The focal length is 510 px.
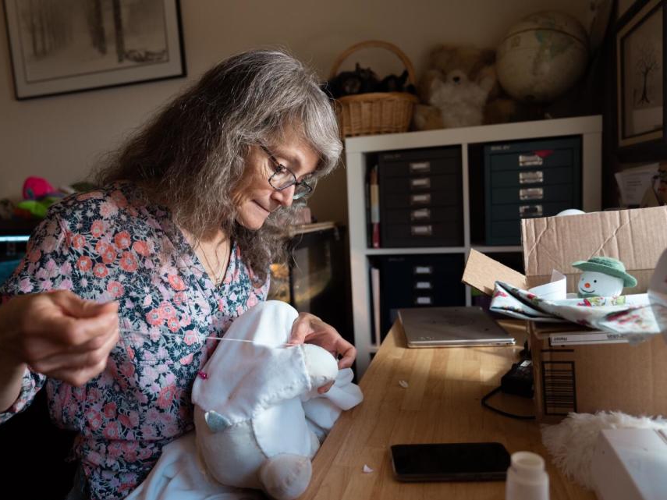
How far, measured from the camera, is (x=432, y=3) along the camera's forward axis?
6.77ft

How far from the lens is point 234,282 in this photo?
1047mm

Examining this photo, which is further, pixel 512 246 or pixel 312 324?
pixel 512 246

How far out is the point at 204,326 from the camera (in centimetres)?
93

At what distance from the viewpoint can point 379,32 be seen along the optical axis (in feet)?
6.97

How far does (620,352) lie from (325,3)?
6.29 ft

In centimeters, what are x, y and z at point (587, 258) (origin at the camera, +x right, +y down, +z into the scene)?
(42, 1, 86)

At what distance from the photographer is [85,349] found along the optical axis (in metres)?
0.53

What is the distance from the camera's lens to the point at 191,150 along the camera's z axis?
932 mm

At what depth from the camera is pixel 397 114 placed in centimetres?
186

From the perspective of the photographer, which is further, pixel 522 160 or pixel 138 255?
pixel 522 160

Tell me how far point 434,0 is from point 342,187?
830mm

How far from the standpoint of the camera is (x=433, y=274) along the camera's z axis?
187cm

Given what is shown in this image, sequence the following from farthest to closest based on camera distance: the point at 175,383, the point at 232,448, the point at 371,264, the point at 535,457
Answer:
the point at 371,264 → the point at 175,383 → the point at 232,448 → the point at 535,457

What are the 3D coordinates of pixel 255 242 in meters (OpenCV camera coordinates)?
(-0.17, -0.02, 1.14)

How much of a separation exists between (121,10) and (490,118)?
1729 millimetres

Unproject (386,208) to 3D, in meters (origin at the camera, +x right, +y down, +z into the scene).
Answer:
(0.19, -0.15, 1.87)

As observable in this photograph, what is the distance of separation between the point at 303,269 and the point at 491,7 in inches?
48.9

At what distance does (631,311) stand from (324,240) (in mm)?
1451

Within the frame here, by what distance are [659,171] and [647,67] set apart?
28 centimetres

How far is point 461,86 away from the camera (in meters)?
1.89

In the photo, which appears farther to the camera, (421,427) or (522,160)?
(522,160)

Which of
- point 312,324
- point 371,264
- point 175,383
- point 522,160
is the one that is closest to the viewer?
point 175,383
